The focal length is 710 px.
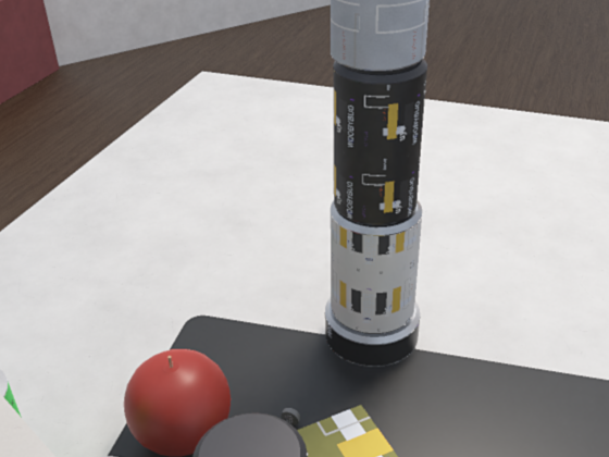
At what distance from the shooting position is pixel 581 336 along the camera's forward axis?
65.3 cm

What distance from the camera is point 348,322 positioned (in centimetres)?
60.6

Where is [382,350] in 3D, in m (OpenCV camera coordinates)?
(0.066, 0.105, 0.609)

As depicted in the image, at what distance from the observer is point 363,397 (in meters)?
0.596

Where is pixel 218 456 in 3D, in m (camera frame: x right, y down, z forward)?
(-0.049, 0.129, 0.402)

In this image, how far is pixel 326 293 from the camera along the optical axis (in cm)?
71.4

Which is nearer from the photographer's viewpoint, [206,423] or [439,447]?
[206,423]

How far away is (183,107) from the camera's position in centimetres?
108.9

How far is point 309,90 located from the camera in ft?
3.695

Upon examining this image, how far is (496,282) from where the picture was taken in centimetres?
72.1

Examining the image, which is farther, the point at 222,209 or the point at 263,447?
the point at 222,209

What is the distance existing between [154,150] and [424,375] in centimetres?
52.9

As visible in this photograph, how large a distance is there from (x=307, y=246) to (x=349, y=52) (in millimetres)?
335

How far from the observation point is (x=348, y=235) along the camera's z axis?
0.556 m

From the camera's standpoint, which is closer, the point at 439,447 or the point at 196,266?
the point at 439,447

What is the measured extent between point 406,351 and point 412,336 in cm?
1.5

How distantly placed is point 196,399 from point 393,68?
0.271m

